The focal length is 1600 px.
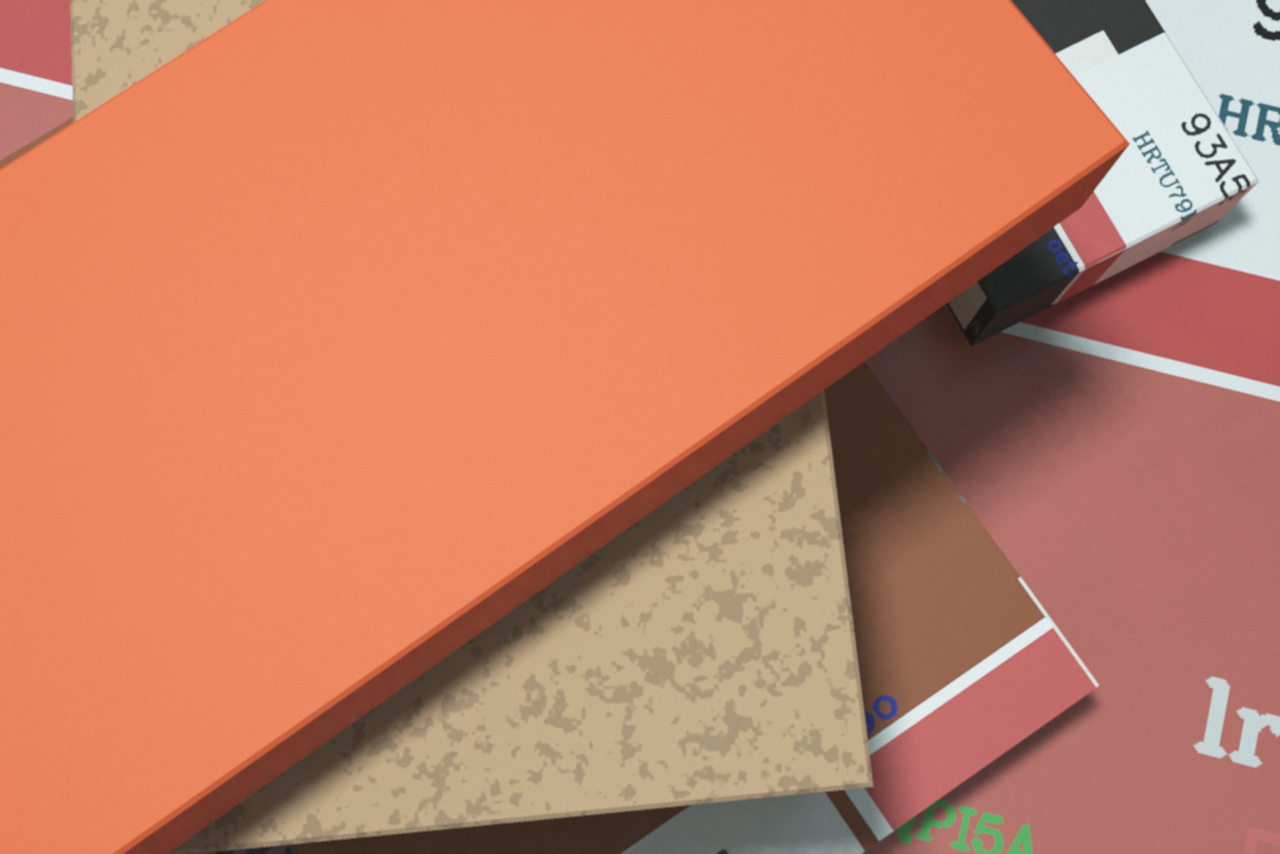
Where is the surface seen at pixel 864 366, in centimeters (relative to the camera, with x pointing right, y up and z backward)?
(5.2, 1.4, -36.9)

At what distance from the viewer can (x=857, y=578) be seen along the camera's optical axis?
0.36m

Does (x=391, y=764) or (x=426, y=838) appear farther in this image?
(x=426, y=838)

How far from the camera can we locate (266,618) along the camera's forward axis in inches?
9.50

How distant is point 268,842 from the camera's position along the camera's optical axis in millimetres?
265

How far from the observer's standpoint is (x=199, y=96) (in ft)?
0.85

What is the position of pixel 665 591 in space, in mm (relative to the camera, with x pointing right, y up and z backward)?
(4, -28, -273)

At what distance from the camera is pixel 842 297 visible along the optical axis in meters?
0.25

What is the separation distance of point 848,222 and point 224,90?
0.339 ft

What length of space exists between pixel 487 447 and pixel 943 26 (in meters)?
0.10

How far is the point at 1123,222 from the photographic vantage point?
0.37 meters

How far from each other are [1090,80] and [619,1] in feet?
0.52

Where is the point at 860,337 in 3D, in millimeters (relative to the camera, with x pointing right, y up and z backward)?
(35, 14, -255)

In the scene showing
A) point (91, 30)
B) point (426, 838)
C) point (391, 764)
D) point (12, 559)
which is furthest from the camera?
point (426, 838)

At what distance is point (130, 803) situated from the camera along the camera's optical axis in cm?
23.6

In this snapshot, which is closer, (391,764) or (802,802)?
(391,764)

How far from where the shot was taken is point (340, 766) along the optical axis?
267 millimetres

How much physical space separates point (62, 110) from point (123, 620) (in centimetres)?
21.2

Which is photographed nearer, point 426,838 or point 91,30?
point 91,30

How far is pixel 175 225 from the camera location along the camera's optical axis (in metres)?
0.26

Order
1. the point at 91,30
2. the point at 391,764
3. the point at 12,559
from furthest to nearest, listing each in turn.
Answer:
the point at 91,30, the point at 391,764, the point at 12,559

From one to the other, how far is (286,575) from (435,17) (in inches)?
3.70

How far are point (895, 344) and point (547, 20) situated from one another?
16.1cm
